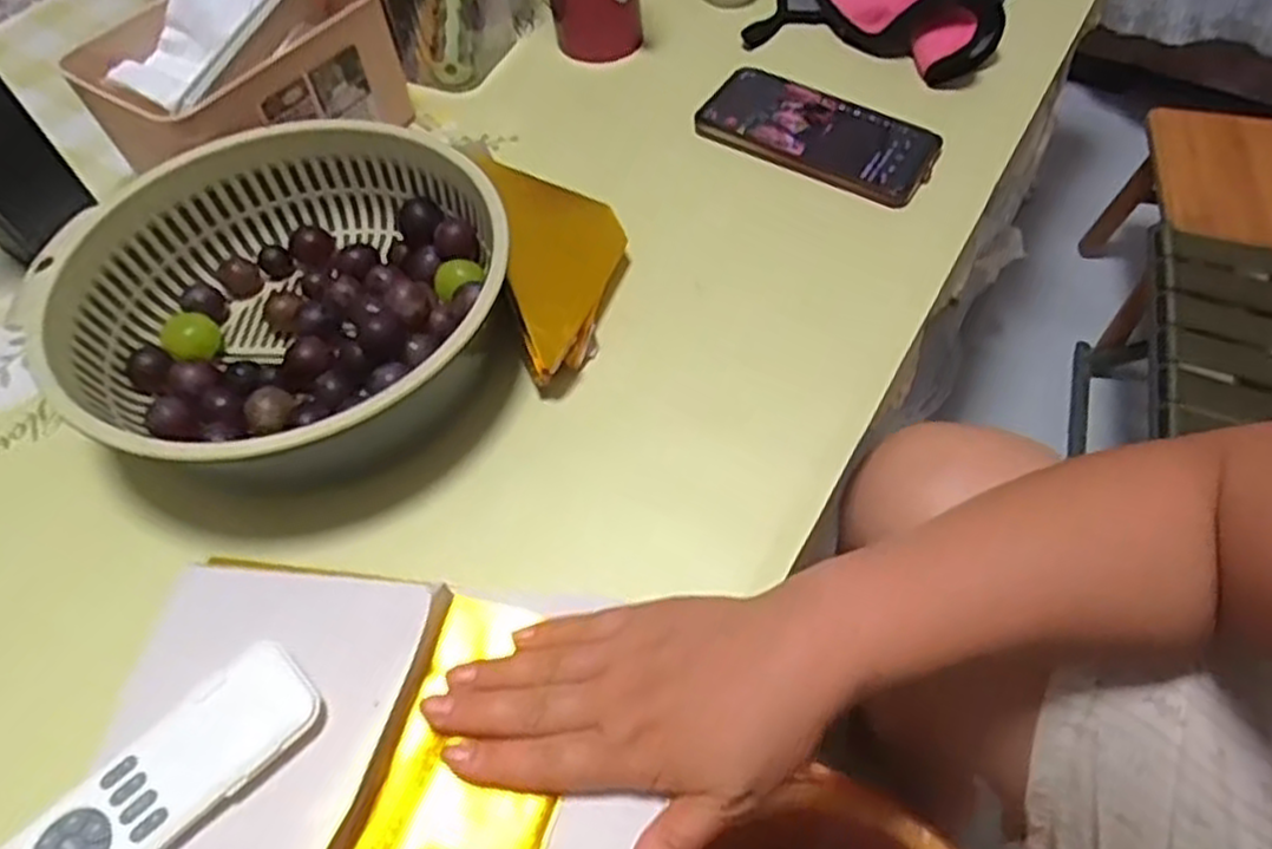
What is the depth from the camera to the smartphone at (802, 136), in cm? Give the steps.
Edges: (713, 94), (930, 177)
True size parallel to the image plane ≈ 16.2 cm
Apparent size = √((930 - 713)² + (177 - 94)²) = 232 px
Focal length ≈ 870 px
Depth = focal length × true size / apparent size = 870 × 16.2 / 232 = 60.8 cm
